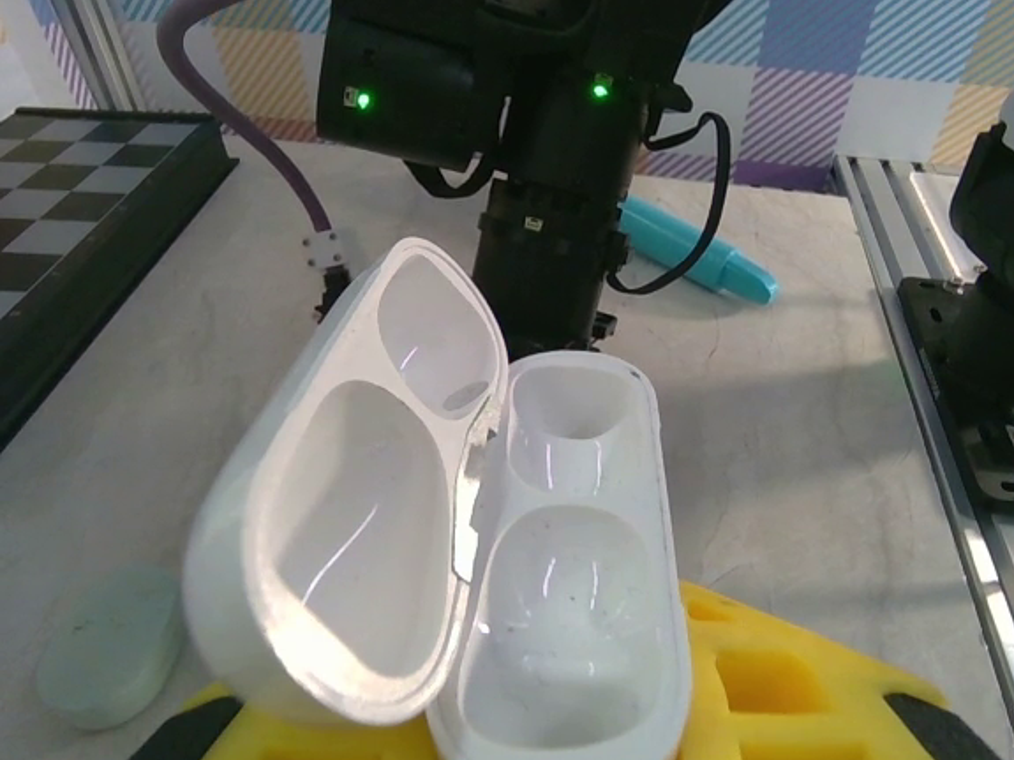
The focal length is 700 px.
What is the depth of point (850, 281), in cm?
49.8
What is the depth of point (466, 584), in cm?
6.3
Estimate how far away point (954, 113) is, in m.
0.62
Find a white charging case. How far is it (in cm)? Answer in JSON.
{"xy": [350, 598], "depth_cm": 5.4}
